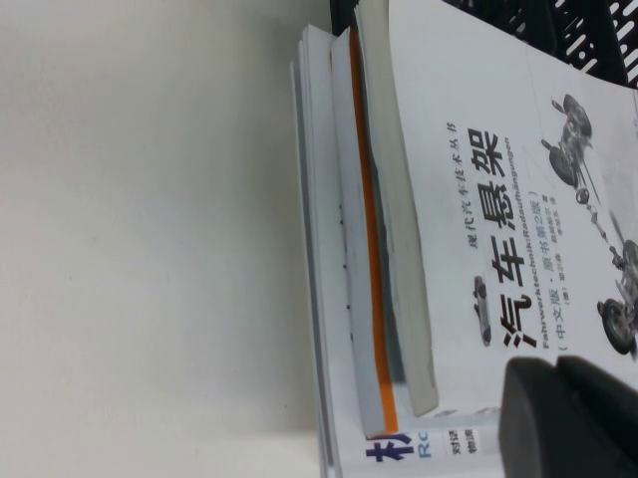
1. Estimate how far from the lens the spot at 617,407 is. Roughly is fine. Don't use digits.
Ninety millimetres.
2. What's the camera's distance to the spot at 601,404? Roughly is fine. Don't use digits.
Ninety-two millimetres.
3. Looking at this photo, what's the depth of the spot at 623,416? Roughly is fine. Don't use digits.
Eighty-nine millimetres.
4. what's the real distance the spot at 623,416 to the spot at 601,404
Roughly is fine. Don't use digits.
Four millimetres.
